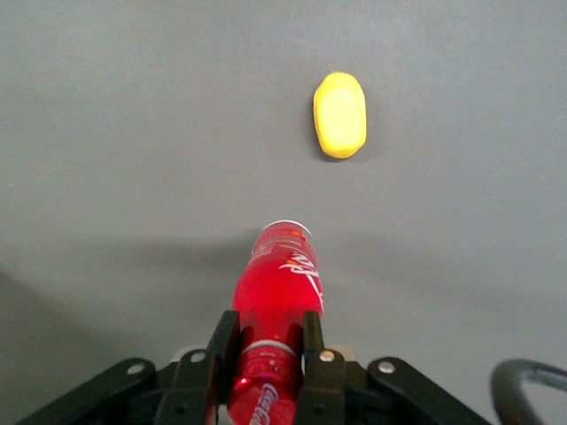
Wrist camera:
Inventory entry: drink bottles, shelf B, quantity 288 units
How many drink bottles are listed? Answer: The entry lists 288 units of drink bottles.
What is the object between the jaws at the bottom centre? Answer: Bottle
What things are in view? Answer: Red bottle, yellow object, black gripper, cable, grey surface
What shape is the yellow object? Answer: The yellow object is a rounded, elongated oval.
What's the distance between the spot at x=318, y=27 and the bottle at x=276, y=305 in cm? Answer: 29.9 centimetres
